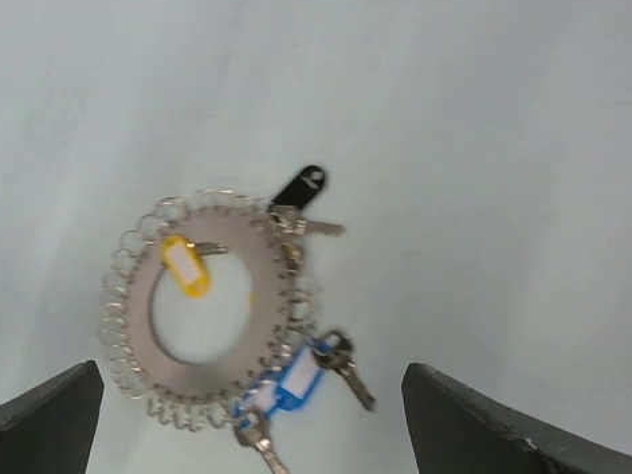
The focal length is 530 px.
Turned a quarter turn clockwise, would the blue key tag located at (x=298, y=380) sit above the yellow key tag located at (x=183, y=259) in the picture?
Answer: No
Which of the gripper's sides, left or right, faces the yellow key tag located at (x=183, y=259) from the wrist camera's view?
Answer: Left
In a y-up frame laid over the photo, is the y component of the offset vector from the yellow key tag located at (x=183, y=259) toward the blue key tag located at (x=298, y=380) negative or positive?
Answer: Negative
